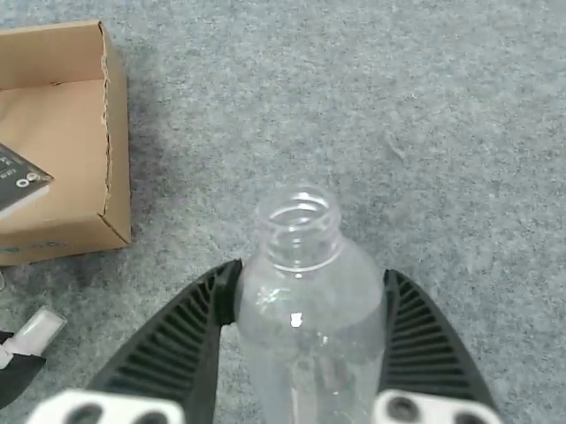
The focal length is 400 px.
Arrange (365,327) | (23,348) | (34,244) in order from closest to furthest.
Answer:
(365,327), (23,348), (34,244)

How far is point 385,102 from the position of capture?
0.342m

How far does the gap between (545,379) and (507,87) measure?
24.2 centimetres

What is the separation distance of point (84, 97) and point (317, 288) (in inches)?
11.87

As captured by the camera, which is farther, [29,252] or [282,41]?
[282,41]

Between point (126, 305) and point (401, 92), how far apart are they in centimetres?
27.4

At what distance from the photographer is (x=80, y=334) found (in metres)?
0.247

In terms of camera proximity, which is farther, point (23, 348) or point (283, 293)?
point (23, 348)

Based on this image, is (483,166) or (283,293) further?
(483,166)

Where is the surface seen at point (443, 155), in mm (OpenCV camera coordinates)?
(121, -45, 319)

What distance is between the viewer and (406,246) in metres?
0.283

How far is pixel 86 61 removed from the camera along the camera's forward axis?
310mm

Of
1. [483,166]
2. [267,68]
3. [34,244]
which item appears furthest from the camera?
[267,68]

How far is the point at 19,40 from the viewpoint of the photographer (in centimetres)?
28.5

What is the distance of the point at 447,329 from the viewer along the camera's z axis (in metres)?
0.099

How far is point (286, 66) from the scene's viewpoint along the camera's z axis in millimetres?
357

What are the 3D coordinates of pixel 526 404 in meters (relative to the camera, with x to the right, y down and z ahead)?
(0.140, 0.115, 0.238)

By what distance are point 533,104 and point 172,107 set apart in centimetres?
30.9

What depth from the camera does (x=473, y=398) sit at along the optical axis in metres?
0.078

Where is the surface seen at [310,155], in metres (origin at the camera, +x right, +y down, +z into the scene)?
(0.015, -0.046, 0.316)

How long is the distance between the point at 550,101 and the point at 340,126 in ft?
0.616

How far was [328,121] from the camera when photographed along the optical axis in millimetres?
331

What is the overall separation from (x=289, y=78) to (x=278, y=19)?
7.5 centimetres
